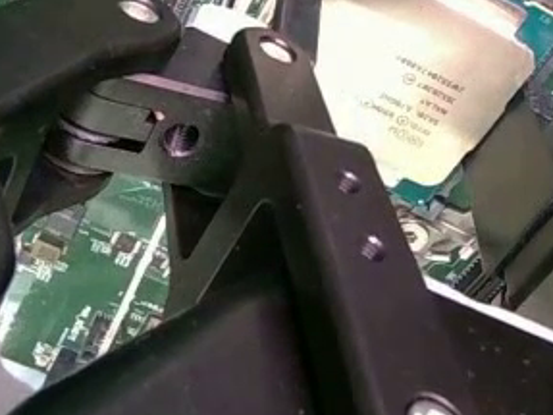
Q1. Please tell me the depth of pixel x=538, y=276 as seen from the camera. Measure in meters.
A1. The depth of pixel x=538, y=276 is 0.121 m.

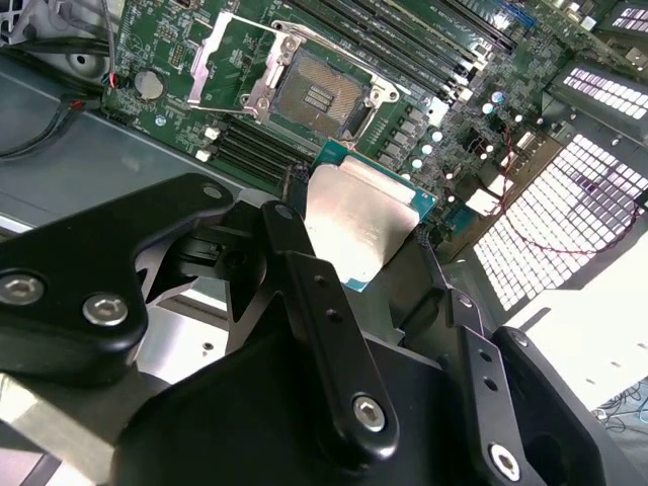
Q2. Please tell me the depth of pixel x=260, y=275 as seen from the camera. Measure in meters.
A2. The depth of pixel x=260, y=275 is 0.106 m.

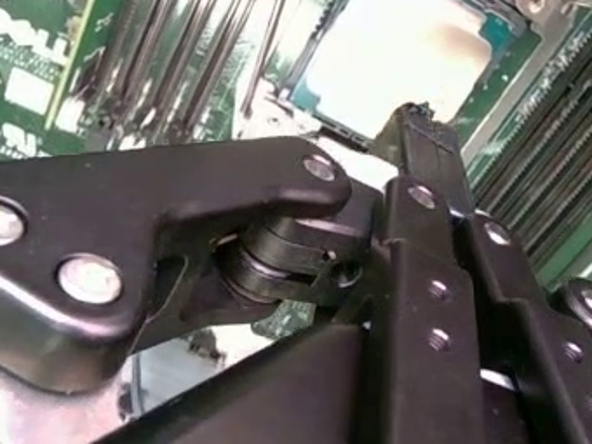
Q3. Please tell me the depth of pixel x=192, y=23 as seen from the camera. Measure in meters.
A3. The depth of pixel x=192, y=23 is 0.199 m.

